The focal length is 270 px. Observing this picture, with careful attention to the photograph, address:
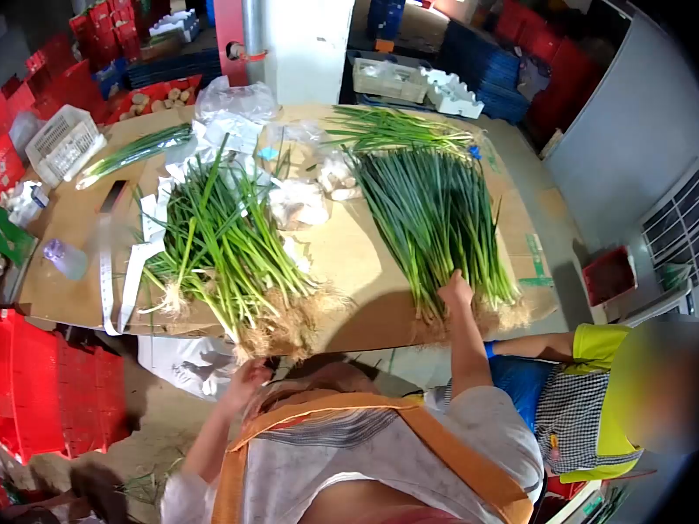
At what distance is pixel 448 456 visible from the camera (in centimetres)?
19.5

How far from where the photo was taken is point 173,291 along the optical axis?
56.7 centimetres

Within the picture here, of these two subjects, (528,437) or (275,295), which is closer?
(528,437)

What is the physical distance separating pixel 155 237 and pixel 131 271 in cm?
13.0

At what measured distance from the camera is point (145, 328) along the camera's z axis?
0.585 m

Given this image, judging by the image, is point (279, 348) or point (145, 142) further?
point (145, 142)

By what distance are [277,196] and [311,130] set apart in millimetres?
369

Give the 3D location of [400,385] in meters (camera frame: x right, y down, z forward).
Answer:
(0.302, 0.699, 1.411)

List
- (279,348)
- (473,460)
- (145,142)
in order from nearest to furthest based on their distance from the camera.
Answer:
(473,460) → (279,348) → (145,142)

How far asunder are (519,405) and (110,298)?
1170 millimetres

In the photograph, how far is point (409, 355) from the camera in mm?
1709

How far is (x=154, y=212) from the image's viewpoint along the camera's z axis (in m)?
0.708

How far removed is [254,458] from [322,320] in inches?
18.83

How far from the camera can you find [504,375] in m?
0.669

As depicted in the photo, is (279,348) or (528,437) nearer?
(528,437)

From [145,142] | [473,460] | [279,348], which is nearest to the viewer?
[473,460]

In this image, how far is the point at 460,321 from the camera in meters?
0.538

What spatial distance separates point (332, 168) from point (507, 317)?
0.725 metres

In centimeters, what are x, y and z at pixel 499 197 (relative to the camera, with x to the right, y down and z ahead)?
(61.7, -25.8, 95.9)

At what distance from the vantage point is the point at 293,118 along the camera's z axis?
40.17 inches

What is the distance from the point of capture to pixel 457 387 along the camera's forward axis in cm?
42.4

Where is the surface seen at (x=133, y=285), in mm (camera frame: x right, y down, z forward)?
(-620, 71, 596)

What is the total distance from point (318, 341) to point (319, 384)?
5.52 inches
